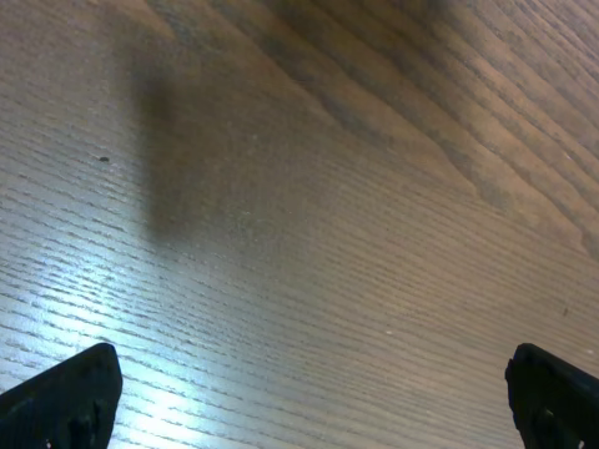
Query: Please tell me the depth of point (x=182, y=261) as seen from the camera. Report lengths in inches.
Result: Roughly 7.0in.
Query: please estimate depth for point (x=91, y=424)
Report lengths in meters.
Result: Somewhere near 0.088m.
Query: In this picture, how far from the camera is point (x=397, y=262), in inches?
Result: The depth is 8.0in.
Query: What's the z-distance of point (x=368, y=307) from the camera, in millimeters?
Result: Maybe 205mm.
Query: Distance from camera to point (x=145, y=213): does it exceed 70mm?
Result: Yes.
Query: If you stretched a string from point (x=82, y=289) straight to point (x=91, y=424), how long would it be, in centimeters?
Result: About 9.5cm.
